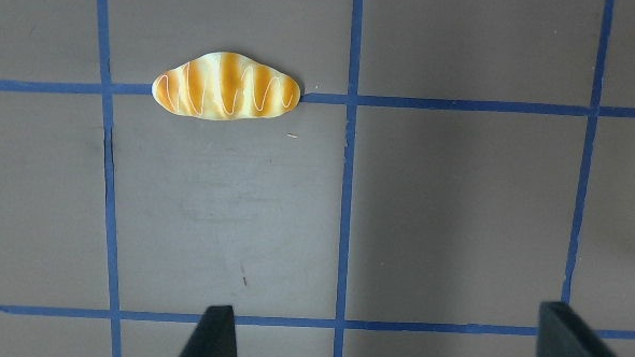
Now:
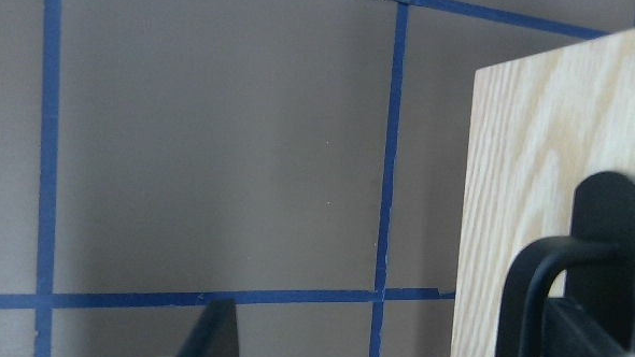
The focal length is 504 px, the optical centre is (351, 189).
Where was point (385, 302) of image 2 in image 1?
[599, 117]
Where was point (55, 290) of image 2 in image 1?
[359, 92]
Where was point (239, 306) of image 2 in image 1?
[482, 113]
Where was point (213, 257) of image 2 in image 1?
[464, 73]
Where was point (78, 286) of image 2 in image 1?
[373, 90]
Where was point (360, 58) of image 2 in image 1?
out of view
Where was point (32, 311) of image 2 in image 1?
[345, 105]
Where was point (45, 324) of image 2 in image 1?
[352, 115]
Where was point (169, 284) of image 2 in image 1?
[432, 92]
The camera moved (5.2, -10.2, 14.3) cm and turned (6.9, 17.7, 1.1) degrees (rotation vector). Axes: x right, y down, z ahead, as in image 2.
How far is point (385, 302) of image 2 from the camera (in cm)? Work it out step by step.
In image 1: (599, 117)
Lens distortion: small
Corrected for the turn = (599, 117) rotated by (-6.9, -17.7, -1.1) degrees = (424, 180)
Disparity in y = 180 - 302 = -122 px
Pixels from centre = 180 - 189 = -9 px
Depth = (focal length * move down - pixels from centre * move ahead) / disparity = (504 * (-10.2) - (-9) * 14.3) / (-122) = (-5140.8 - (-128.7)) / (-122) = -5012.1 / (-122) = 41.1 cm
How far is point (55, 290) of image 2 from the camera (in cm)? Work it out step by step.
In image 1: (359, 92)
Lens distortion: small
Corrected for the turn = (359, 92) rotated by (-6.9, -17.7, -1.1) degrees = (199, 153)
Disparity in x = 199 - 55 = 144 px
Pixels from centre = 199 - 351 = -152 px
Depth = (focal length * move right - pixels from centre * move ahead) / disparity = (504 * 5.2 - (-152) * 14.3) / 144 = (2620.8 - (-2173.6)) / 144 = 4794.4 / 144 = 33.3 cm
